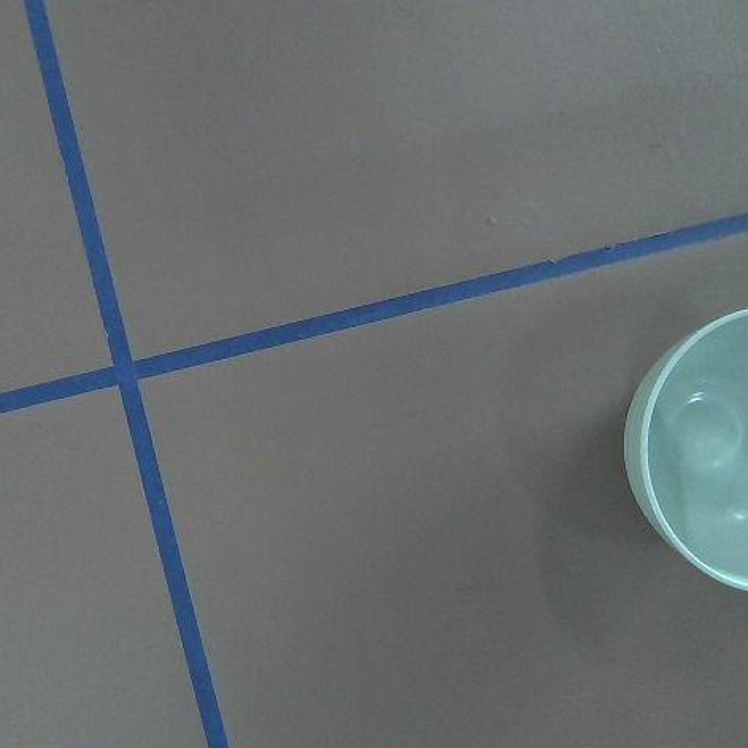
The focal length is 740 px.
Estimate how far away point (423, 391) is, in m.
0.391
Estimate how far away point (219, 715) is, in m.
0.379
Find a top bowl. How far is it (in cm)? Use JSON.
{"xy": [720, 412], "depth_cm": 39.5}
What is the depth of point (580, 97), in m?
0.402
